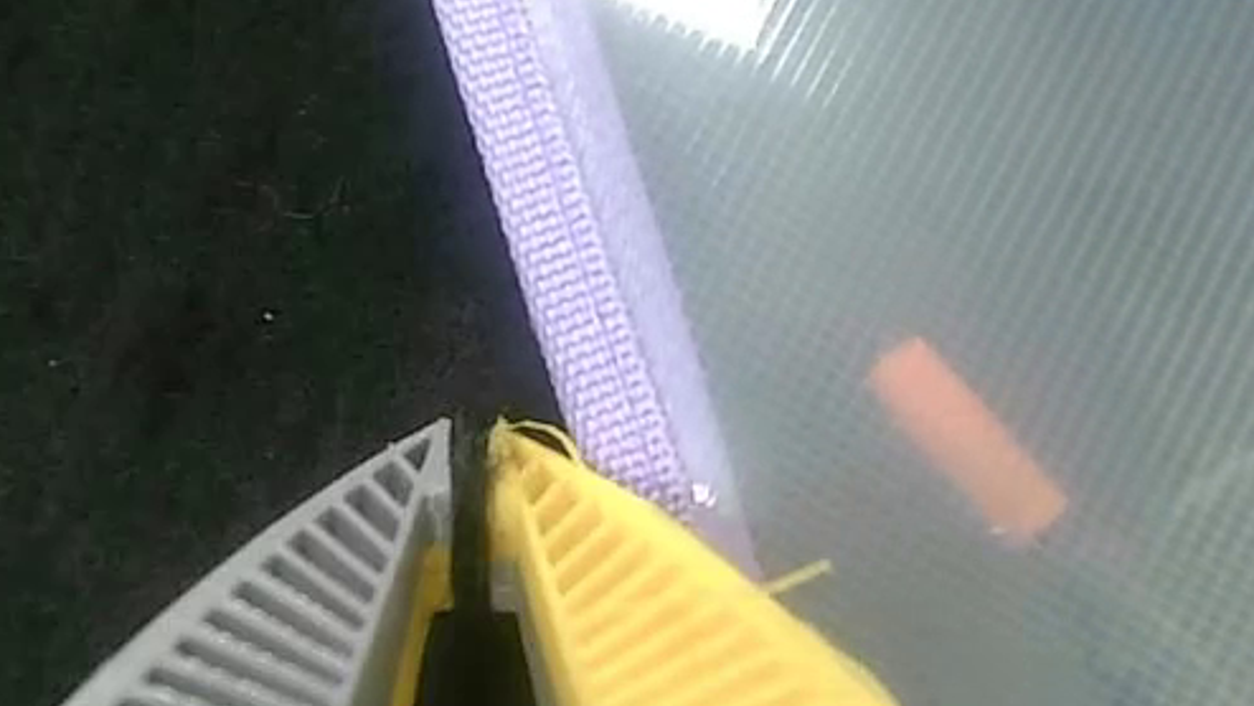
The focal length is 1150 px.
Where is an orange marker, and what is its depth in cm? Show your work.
Pixel: (930, 402)
Opposite edges: (885, 353), (1045, 530)
Apparent size = sqrt((1045 - 885)**2 + (530 - 353)**2) = 239 px
Physical size ~ 2.9 cm
Depth = focal length * physical size / apparent size = 1150 * 2.9 / 239 = 14.0 cm
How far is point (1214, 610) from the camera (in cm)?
14.2
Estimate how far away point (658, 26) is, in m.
0.15
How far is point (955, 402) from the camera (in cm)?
14.6
